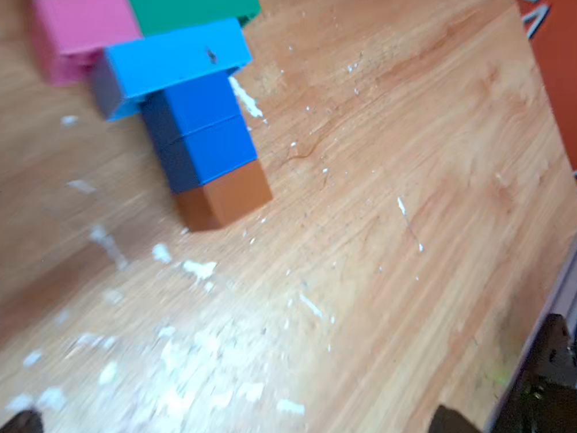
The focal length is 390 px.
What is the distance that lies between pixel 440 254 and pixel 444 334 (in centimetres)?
5.5

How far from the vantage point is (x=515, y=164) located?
0.406 metres

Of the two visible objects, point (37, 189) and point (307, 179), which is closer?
point (37, 189)

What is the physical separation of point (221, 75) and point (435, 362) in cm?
24.2

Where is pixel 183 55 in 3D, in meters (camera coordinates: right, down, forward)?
(-0.044, -0.063, 0.155)

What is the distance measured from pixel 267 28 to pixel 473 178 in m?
0.223

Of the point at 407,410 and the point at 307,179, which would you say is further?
the point at 407,410

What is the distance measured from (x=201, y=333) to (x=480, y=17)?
37.5 cm

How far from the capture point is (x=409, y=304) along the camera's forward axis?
0.283m

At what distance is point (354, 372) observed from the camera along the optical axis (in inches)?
9.61

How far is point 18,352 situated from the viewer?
0.132 metres

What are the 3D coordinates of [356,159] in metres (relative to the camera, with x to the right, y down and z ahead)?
(0.042, -0.035, 0.261)

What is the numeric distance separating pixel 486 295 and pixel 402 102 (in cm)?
16.8

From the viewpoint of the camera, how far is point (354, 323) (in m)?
0.248

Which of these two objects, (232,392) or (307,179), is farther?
(307,179)

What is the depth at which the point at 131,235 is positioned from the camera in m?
0.162

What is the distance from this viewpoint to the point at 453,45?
35.2 centimetres

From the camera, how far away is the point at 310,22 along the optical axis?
24.4cm

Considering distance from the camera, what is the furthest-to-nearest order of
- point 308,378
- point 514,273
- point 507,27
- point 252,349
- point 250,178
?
point 507,27 > point 514,273 > point 308,378 > point 252,349 > point 250,178

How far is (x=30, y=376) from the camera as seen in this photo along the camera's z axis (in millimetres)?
134

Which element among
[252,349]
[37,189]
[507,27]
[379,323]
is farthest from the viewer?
[507,27]

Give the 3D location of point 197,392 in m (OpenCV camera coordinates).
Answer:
(-0.043, 0.077, 0.177)

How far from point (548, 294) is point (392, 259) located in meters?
0.240
